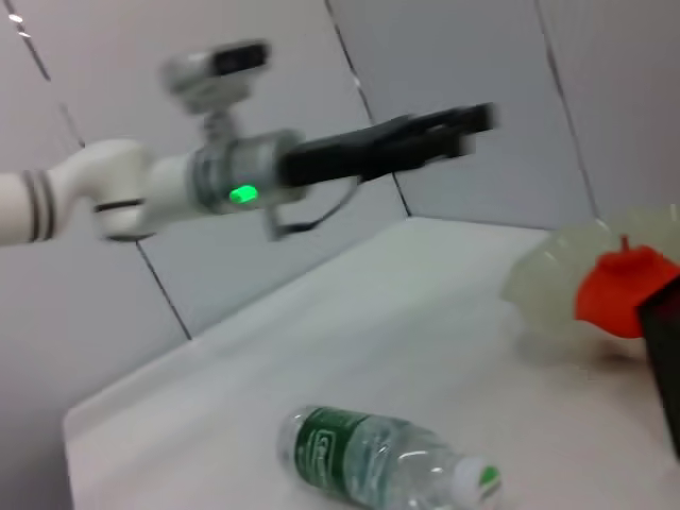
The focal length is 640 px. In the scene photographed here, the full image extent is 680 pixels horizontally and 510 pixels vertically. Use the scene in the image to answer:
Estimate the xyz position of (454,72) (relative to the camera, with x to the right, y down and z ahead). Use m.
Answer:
(0.130, -0.224, 0.788)

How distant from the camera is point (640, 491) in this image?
38.2 cm

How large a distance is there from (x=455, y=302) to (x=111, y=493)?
1.306ft

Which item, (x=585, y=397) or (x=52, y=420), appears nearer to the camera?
(x=585, y=397)

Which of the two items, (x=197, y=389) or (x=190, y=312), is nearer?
(x=197, y=389)

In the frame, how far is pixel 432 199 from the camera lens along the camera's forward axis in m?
0.98

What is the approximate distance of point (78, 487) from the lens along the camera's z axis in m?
0.66

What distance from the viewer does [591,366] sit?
0.51m

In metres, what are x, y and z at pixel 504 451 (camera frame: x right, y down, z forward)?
(0.111, 0.138, 0.460)

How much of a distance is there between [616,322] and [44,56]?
739mm

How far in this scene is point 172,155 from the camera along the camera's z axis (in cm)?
90.4

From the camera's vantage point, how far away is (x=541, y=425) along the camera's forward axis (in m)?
0.47

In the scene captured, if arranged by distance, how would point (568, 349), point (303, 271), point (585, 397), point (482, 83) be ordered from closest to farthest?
point (585, 397), point (568, 349), point (482, 83), point (303, 271)

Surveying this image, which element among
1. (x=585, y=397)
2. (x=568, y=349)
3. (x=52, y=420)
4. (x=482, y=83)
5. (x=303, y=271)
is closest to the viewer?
(x=585, y=397)

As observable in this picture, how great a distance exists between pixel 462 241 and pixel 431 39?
263 millimetres

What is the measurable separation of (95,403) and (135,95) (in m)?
0.41

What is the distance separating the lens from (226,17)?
0.90 meters

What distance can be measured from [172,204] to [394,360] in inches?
10.36

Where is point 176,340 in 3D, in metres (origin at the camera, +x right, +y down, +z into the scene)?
(-0.249, 0.123, 0.944)

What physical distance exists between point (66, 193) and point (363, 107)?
0.54 m

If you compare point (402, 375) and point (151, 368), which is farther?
point (151, 368)

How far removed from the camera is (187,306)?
0.95 metres

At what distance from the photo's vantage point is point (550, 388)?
505 mm
